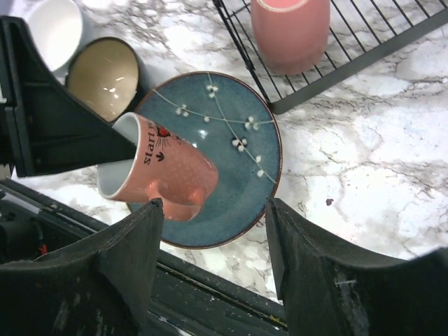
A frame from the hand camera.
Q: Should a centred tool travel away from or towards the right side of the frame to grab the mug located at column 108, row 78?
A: Away from
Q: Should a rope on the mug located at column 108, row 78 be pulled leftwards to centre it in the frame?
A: No
